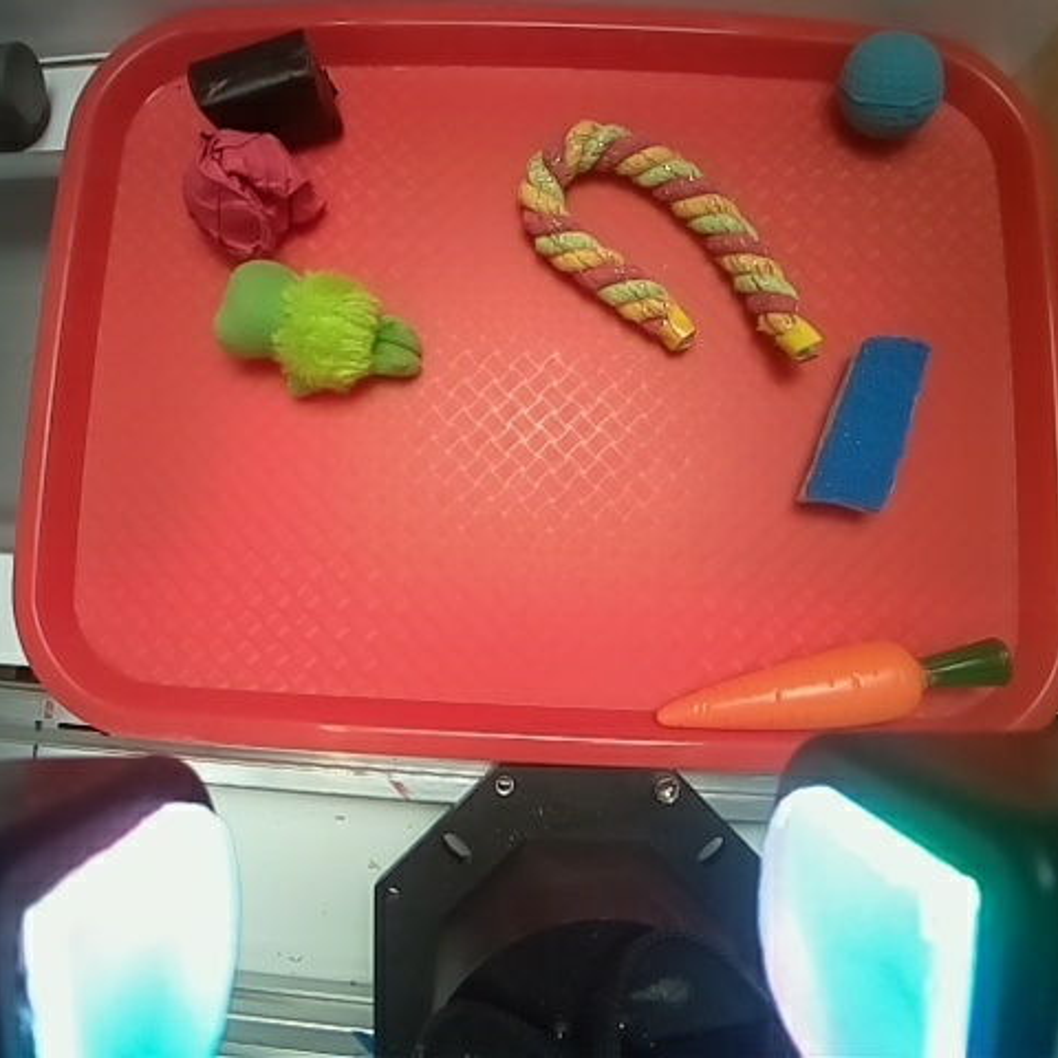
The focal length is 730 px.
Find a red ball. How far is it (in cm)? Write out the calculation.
Location: (247, 190)
Endpoints: (196, 224), (288, 152)
Apparent size = √((288 − 196)² + (224 − 152)²) = 117 px
Real size ≈ 4.6 cm
Depth = focal length × real size ÷ apparent size = 730 × 4.6 ÷ 117 = 28.7 cm
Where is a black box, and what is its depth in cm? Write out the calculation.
Location: (267, 87)
Endpoints: (208, 118), (329, 81)
Apparent size = √((329 − 208)² + (118 − 81)²) = 127 px
Real size ≈ 4.9 cm
Depth = focal length × real size ÷ apparent size = 730 × 4.9 ÷ 127 = 28.2 cm
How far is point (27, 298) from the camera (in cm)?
31.4
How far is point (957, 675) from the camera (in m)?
0.263
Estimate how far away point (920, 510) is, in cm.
28.0
